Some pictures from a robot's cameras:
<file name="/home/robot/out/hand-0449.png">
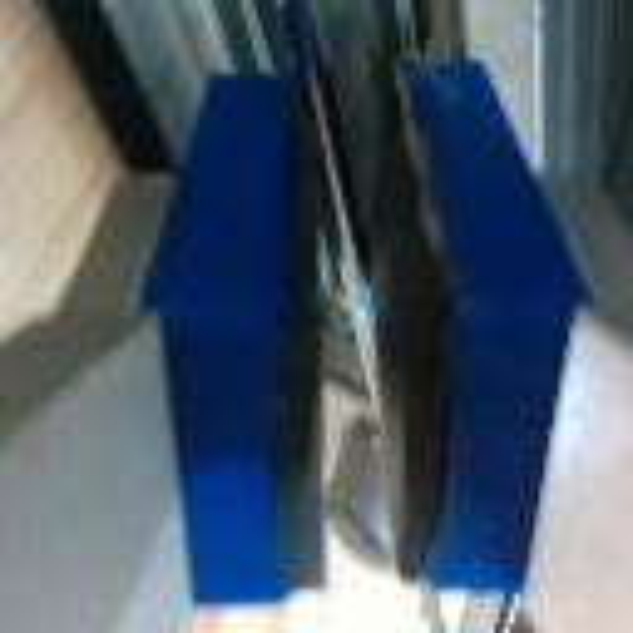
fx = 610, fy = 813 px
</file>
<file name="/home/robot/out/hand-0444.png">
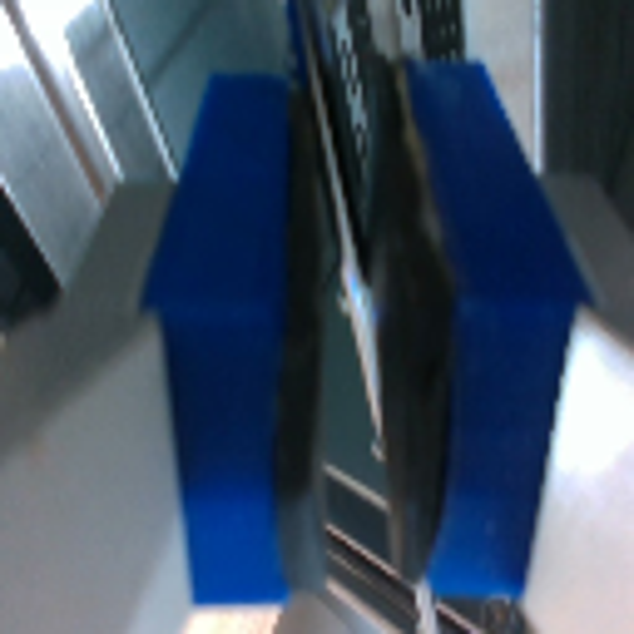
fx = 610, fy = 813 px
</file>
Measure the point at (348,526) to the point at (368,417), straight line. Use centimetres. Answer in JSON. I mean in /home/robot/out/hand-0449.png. {"result_cm": 2.9}
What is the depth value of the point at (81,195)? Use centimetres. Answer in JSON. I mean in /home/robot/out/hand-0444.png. {"result_cm": 13.5}
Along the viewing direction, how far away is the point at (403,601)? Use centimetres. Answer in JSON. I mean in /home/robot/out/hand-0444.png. {"result_cm": 16.2}
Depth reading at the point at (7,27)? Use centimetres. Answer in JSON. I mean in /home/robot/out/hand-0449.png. {"result_cm": 13.3}
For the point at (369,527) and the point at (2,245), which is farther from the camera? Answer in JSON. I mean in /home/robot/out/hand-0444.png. {"result": "point at (369,527)"}
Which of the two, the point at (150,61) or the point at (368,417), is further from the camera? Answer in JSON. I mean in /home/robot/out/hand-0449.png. {"result": "point at (368,417)"}
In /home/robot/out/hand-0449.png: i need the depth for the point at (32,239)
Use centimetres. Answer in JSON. {"result_cm": 14.6}
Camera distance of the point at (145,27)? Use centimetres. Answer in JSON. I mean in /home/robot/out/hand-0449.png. {"result_cm": 14.4}
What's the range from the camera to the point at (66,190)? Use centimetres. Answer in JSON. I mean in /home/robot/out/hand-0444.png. {"result_cm": 13.2}
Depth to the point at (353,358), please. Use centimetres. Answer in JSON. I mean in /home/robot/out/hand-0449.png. {"result_cm": 19.6}
